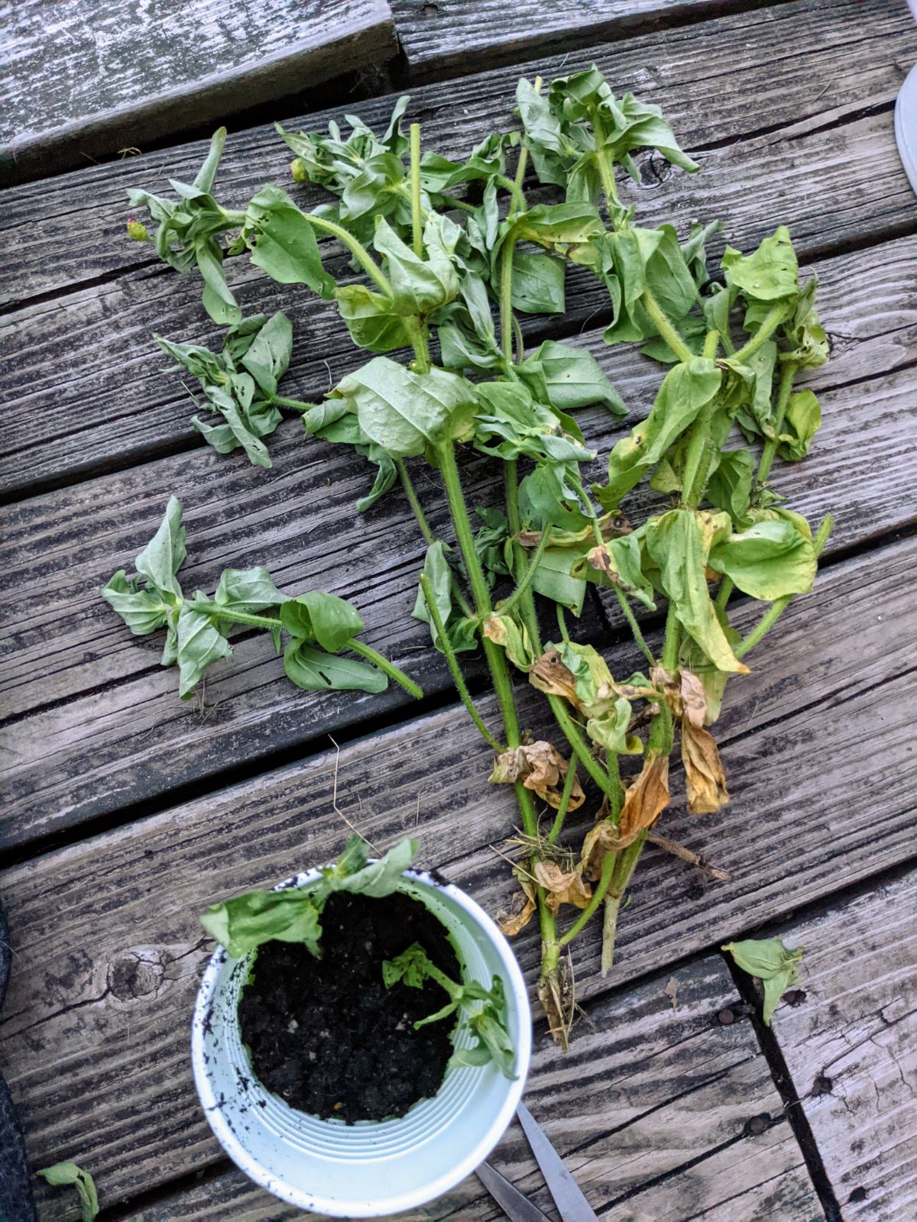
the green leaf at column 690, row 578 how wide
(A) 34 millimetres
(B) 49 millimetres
(A) 34 millimetres
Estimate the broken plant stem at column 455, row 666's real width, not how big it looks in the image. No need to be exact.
5 millimetres
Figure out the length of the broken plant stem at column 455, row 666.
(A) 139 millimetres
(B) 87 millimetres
(B) 87 millimetres
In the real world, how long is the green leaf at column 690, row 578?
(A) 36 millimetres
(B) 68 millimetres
(B) 68 millimetres
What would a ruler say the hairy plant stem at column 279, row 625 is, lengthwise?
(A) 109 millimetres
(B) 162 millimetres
(A) 109 millimetres
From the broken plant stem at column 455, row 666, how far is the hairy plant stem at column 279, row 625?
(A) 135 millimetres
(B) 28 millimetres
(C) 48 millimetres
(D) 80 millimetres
(D) 80 millimetres
